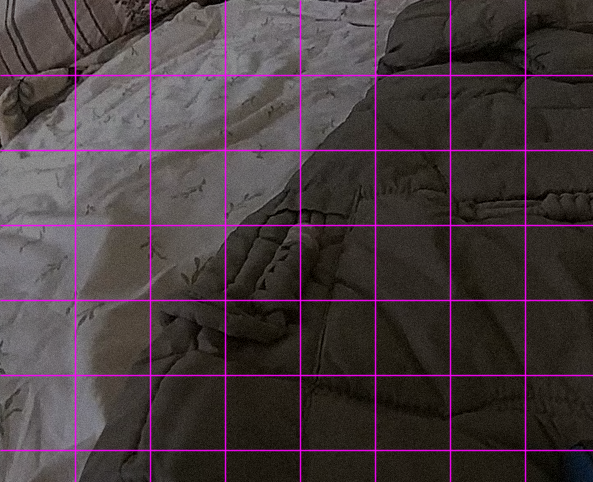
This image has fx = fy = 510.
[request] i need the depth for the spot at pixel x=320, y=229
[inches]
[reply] 6.9 inches
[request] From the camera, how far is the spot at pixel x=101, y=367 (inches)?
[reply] 6.1 inches
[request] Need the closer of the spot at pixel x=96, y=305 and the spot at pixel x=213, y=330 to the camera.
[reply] The spot at pixel x=213, y=330
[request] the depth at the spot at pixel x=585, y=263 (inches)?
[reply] 5.4 inches
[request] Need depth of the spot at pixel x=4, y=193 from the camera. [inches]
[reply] 17.3 inches
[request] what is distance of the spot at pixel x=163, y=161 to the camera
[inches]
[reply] 13.5 inches
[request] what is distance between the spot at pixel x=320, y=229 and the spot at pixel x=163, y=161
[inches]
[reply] 8.0 inches
